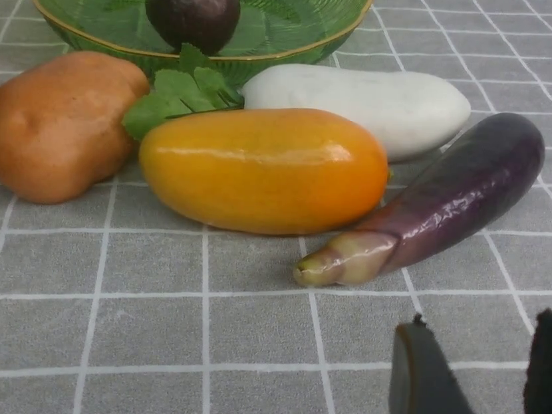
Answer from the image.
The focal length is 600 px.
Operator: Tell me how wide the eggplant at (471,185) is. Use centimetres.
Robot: 3.5 centimetres
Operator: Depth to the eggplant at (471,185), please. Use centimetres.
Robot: 28.8 centimetres
